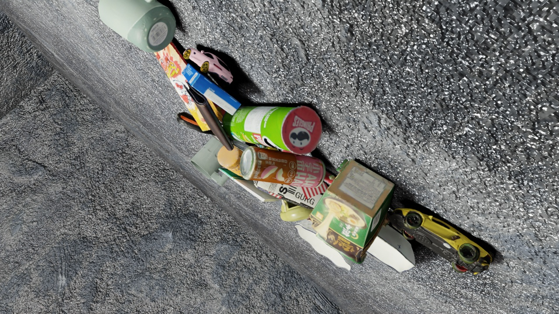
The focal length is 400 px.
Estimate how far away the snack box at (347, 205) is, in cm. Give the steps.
Edges: (374, 171), (330, 246)
Physical size ≈ 13.8 cm
Apparent size = sqrt((374 - 330)^2 + (246 - 171)^2) = 87 px
Depth = focal length * physical size / apparent size = 400 * 13.8 / 87 = 63.4 cm
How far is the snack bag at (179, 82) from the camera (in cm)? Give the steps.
Edges: (154, 54), (209, 128)
Physical size ≈ 19.3 cm
Apparent size = sqrt((209 - 154)^2 + (128 - 54)^2) = 92 px
Depth = focal length * physical size / apparent size = 400 * 19.3 / 92 = 83.9 cm
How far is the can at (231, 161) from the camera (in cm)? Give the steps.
Edges: (234, 145), (234, 173)
Physical size ≈ 7.1 cm
Apparent size = 173 - 145 = 28 px
Depth = focal length * physical size / apparent size = 400 * 7.1 / 28 = 101.4 cm
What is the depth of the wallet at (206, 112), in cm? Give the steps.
Edges: (188, 83), (229, 150)
Physical size ≈ 14.9 cm
Apparent size = sqrt((229 - 188)^2 + (150 - 83)^2) = 79 px
Depth = focal length * physical size / apparent size = 400 * 14.9 / 79 = 75.4 cm
